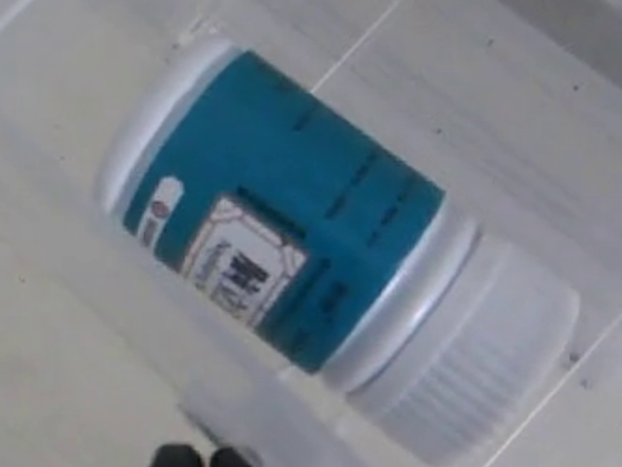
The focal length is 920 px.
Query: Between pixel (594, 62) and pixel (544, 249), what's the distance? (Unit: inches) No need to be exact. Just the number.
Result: 3
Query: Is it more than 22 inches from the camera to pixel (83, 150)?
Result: no
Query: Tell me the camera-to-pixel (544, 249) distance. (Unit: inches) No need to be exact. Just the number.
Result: 13
